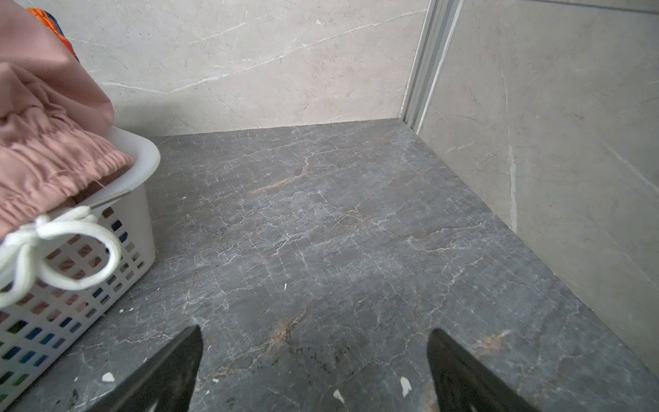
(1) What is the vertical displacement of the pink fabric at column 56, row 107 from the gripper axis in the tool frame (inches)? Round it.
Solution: 3 in up
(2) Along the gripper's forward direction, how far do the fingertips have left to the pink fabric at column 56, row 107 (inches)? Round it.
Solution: 3 in
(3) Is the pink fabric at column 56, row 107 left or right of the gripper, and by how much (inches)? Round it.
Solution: 6 in left
